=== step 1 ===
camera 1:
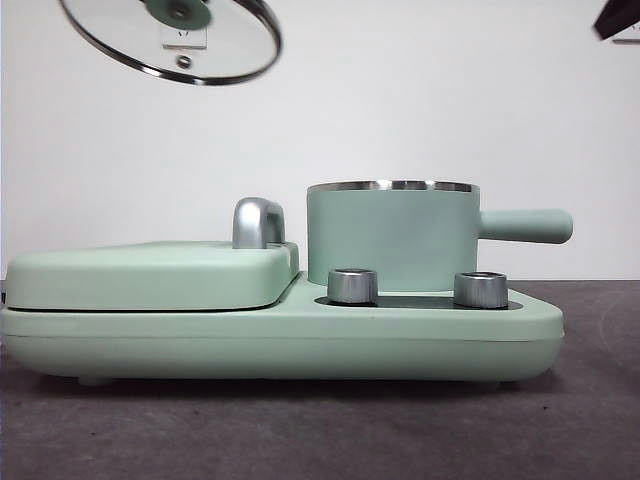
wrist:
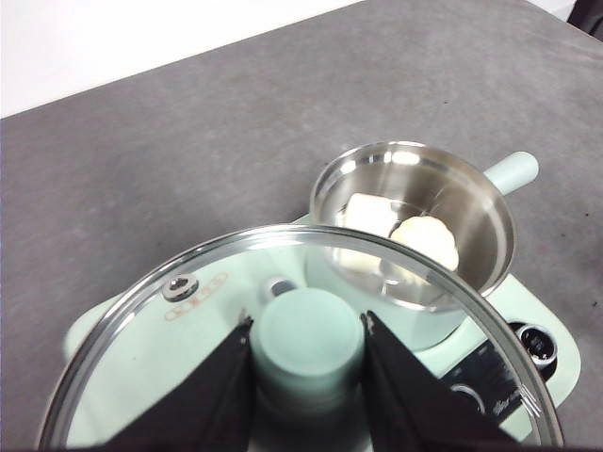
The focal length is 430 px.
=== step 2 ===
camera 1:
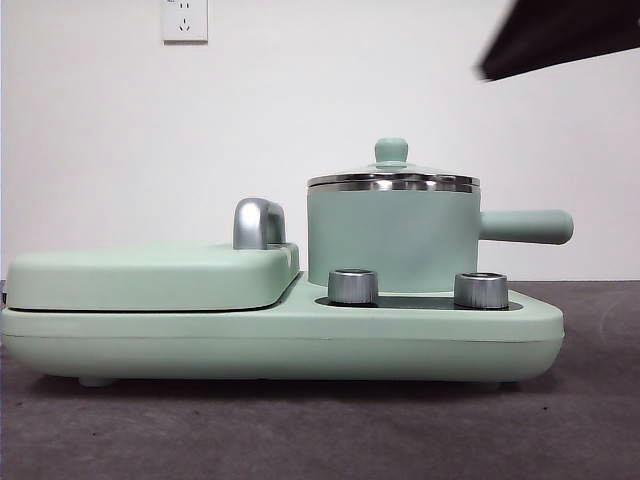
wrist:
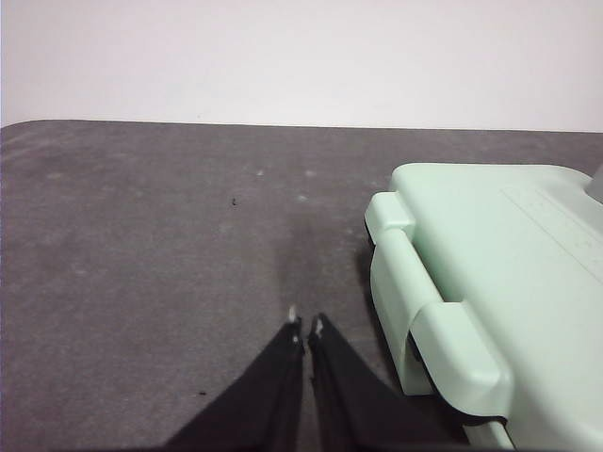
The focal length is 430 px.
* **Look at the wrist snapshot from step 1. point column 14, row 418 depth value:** 352 mm
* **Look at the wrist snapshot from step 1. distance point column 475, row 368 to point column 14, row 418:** 379 mm
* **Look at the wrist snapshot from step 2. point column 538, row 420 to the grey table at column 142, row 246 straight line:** 324 mm
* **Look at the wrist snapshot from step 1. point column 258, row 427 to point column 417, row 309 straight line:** 106 mm
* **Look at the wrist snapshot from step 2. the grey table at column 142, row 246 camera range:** 379 mm
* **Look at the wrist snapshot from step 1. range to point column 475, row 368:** 346 mm
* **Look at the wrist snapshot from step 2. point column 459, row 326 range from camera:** 199 mm
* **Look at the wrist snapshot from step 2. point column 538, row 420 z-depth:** 161 mm
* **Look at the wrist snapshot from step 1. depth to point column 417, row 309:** 191 mm
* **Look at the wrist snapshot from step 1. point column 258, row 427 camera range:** 106 mm
